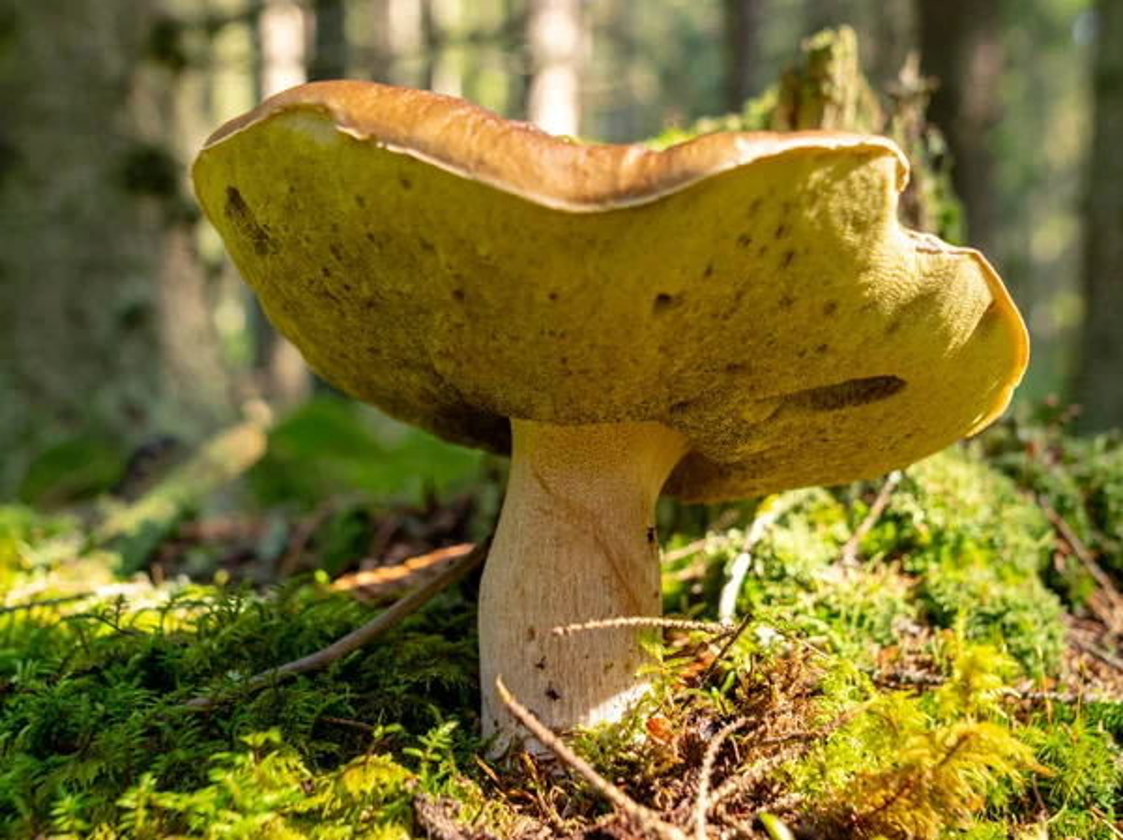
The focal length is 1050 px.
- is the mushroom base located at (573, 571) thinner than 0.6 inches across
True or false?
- False.
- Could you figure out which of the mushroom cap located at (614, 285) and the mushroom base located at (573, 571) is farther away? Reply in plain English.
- Of the two, the mushroom cap located at (614, 285) and the mushroom base located at (573, 571), the farther is the mushroom base.
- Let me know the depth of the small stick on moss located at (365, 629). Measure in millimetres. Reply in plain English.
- The small stick on moss located at (365, 629) is at a depth of 218 millimetres.
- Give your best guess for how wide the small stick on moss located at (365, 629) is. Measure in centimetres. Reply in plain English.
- A grasp on the small stick on moss located at (365, 629) requires a jaw opening of about 0.3 centimetres.
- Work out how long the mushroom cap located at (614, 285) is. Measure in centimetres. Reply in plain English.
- End to end, the mushroom cap located at (614, 285) spans about 13.4 centimetres.
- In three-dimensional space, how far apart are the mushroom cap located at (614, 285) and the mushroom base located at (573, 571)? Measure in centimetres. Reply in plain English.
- The real-world distance between the mushroom cap located at (614, 285) and the mushroom base located at (573, 571) is approximately 6.7 centimetres.
